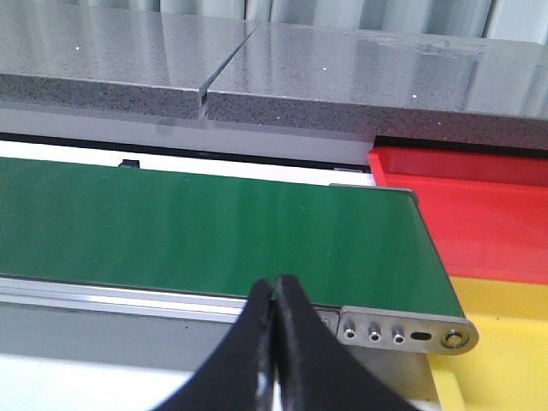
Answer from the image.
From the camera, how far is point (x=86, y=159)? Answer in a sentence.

That's 554 mm.

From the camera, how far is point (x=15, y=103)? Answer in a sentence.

That's 557 mm.

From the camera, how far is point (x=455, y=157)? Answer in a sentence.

That's 536 mm.

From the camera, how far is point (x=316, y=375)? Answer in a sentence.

That's 69 mm.

